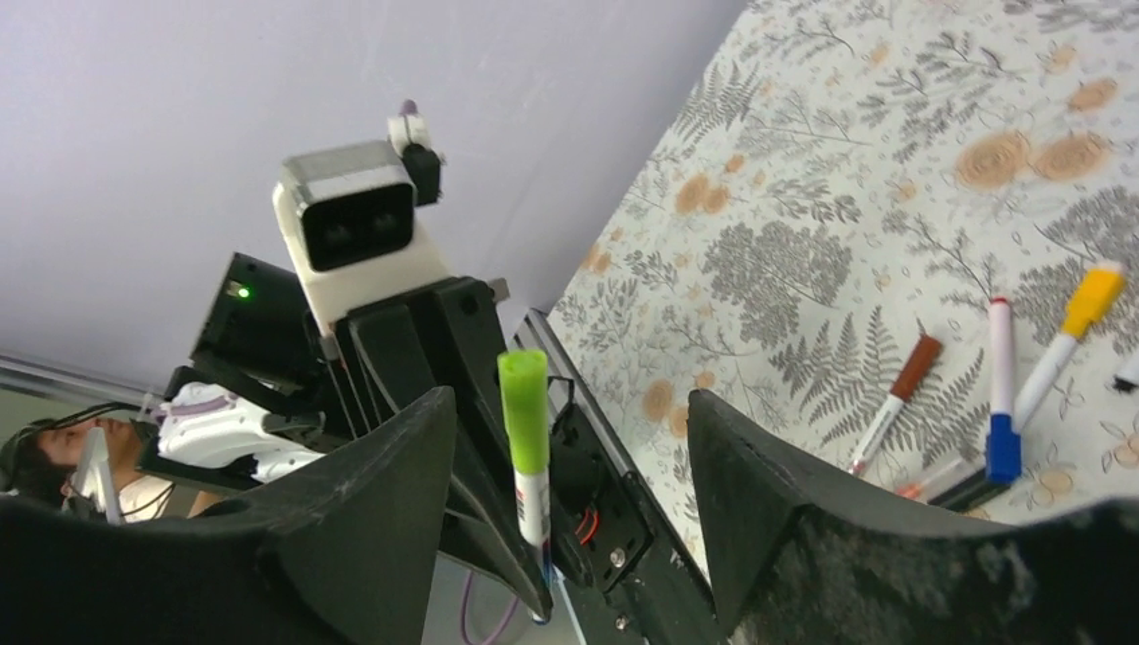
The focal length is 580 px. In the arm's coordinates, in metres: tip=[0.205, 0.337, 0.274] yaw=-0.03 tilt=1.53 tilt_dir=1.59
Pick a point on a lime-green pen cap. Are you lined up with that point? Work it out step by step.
Lime-green pen cap: pixel (520, 363)
Where the gripper would land if lowered vertically: (1008, 563)
Offset right in the picture ≈ -0.008 m
Offset up in the picture ≈ 0.010 m
Picture right, in the arm's axes = (cos(yaw), sin(yaw)) = (cos(-0.03), sin(-0.03)) = (1.000, -0.030)
Picture up, in the arm's axes = (-sin(yaw), cos(yaw)) = (0.030, 1.000)
Move = offset right × picture right + offset up × picture up = -0.008 × (1.000, -0.030) + 0.010 × (0.030, 1.000) = (-0.008, 0.010) m
New position = tip + move = (0.205, 0.337) + (-0.008, 0.010) = (0.197, 0.347) m
Distance to move = √((-0.008)² + 0.010²) = 0.013 m
Lined up (within 0.02 m)? 0.013 < 0.02, so yes
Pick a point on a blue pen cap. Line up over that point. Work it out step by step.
Blue pen cap: pixel (1002, 444)
Where the gripper would land if lowered vertically: (1008, 563)
Offset right in the picture ≈ 0.024 m
Offset up in the picture ≈ 0.049 m
Picture right, in the arm's axes = (cos(yaw), sin(yaw)) = (cos(-0.03), sin(-0.03)) = (1.000, -0.030)
Picture up, in the arm's axes = (-sin(yaw), cos(yaw)) = (0.030, 1.000)
Move = offset right × picture right + offset up × picture up = 0.024 × (1.000, -0.030) + 0.049 × (0.030, 1.000) = (0.025, 0.048) m
New position = tip + move = (0.205, 0.337) + (0.025, 0.048) = (0.230, 0.385) m
Distance to move = √(0.025² + 0.048²) = 0.054 m
Lined up already (within 0.02 m)? 0.054 ≥ 0.02, so no
